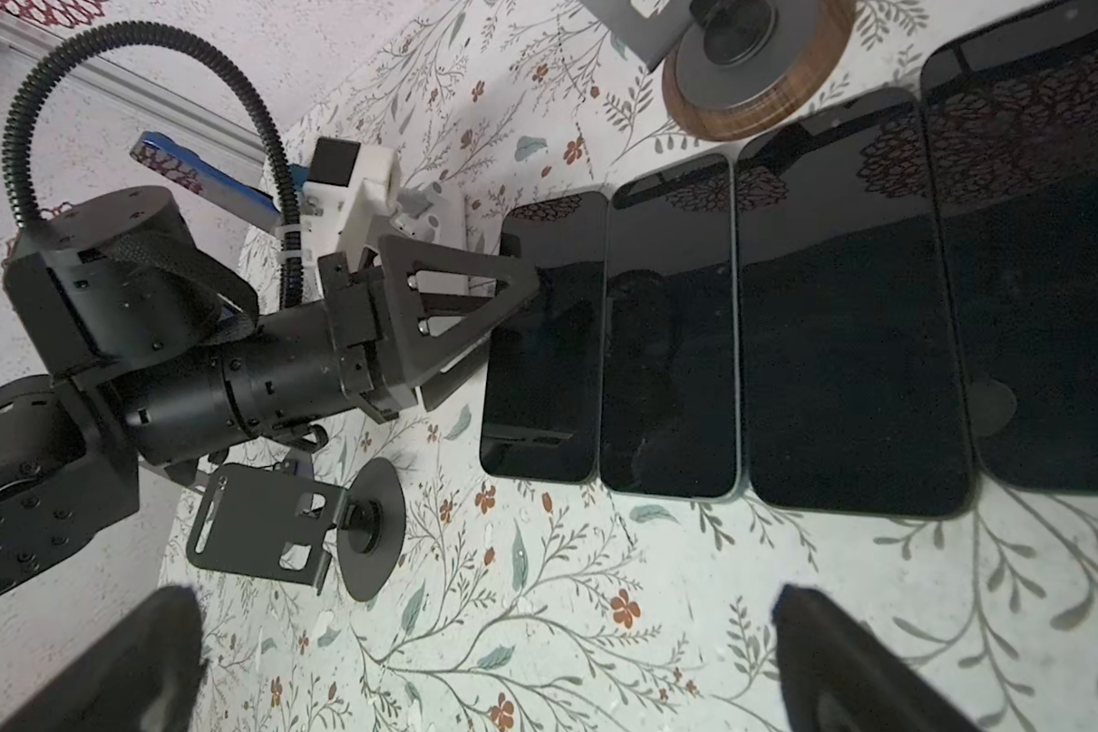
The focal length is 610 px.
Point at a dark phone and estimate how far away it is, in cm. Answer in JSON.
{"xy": [856, 433], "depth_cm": 21.0}
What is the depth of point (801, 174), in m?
0.251
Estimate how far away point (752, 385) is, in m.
0.243
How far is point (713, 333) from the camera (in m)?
0.262
